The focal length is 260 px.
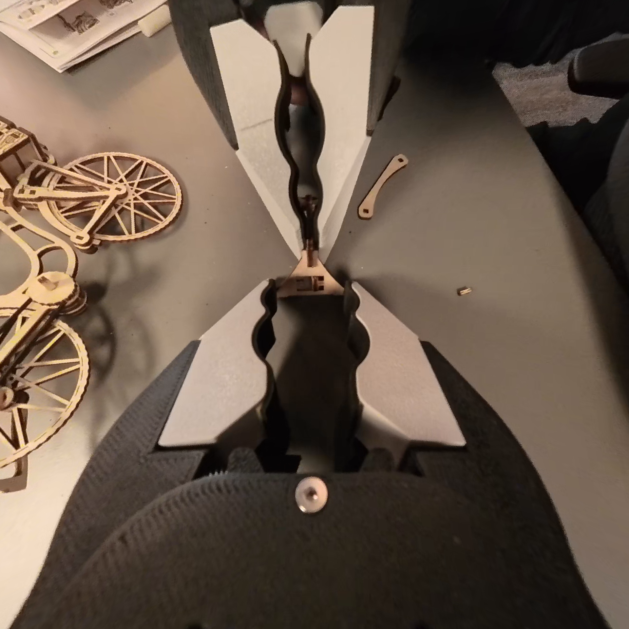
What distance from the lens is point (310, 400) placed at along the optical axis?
137mm

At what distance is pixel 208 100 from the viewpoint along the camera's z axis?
0.111 m

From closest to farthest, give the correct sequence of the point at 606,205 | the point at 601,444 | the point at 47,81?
the point at 601,444 → the point at 606,205 → the point at 47,81

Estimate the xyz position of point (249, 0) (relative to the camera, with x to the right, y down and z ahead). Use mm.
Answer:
(-24, -118, 99)

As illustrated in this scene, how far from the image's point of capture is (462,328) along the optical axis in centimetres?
14.8

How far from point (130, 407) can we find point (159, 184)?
14.9cm

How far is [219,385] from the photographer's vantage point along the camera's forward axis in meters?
0.077

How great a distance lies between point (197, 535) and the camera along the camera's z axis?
0.045 meters

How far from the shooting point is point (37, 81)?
19.4 cm

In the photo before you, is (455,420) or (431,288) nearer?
(455,420)

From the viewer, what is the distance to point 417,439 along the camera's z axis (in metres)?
0.064

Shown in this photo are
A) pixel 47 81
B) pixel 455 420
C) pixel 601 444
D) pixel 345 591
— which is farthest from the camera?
pixel 47 81

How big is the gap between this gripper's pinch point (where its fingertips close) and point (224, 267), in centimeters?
5.5

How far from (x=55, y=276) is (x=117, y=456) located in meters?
0.109

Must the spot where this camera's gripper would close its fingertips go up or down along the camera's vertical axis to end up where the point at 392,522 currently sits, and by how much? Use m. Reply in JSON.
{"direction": "down", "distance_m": 0.052}

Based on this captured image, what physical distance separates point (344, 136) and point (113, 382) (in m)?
0.165

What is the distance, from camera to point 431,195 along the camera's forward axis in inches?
6.81

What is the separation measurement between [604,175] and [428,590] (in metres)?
0.373

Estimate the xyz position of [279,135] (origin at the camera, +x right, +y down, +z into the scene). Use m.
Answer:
(-0.015, -0.078, 0.116)

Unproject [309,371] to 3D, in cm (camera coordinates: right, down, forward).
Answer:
(-0.3, 3.1, 14.1)

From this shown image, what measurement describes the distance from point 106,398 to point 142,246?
87 millimetres

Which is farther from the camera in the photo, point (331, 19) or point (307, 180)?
point (307, 180)

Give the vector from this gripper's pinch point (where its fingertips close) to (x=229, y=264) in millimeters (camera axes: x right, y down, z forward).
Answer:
(-51, -15, 5)

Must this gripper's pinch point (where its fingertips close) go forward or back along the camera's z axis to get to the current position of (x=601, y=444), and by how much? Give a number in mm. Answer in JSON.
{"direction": "back", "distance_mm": 20}

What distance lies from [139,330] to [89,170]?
0.101 meters

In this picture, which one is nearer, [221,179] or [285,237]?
[285,237]

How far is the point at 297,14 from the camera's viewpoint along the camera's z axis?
11.2 centimetres
